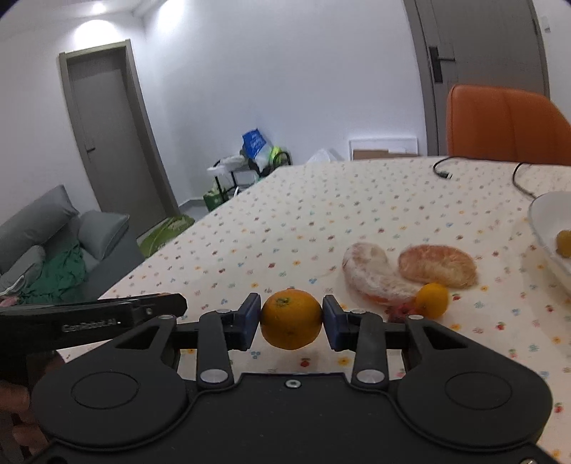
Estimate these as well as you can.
distance from camera to the point at column 162, row 227? Answer: 2.49 metres
depth of the point at column 275, row 340 Answer: 0.12 metres
The point at column 372, row 118 and the point at column 173, row 150: which of them is farther from the lens? Answer: The point at column 173, row 150
Work out how far the point at column 133, row 193 is from the camera's viewpoint. Answer: 2.28 metres
Where along the depth axis is the point at column 205, row 103, counting from the camera? Answer: 2.05 metres
Say the depth of the point at column 262, row 23. Answer: 1.46 metres
Can you measure the point at column 173, row 150 to the point at column 275, row 340? Answer: 2.87 metres
